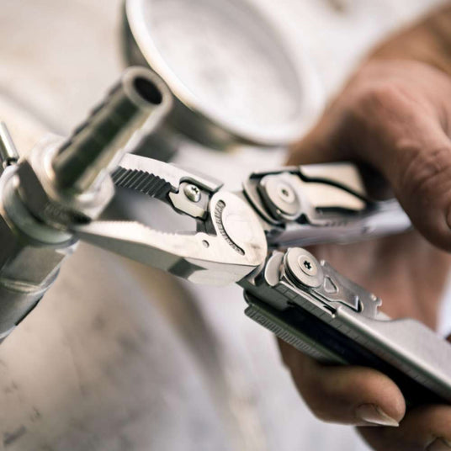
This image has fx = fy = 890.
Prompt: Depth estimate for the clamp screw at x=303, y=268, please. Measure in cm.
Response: 24.3 cm

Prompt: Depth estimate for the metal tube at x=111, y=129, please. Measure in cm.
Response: 18.8 cm

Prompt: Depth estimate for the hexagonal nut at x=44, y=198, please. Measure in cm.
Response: 19.7 cm

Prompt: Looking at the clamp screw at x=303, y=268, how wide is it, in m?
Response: 0.009 m

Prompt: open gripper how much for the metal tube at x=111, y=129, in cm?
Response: 1.1 cm

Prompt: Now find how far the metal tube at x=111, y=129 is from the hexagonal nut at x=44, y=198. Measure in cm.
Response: 2.3 cm

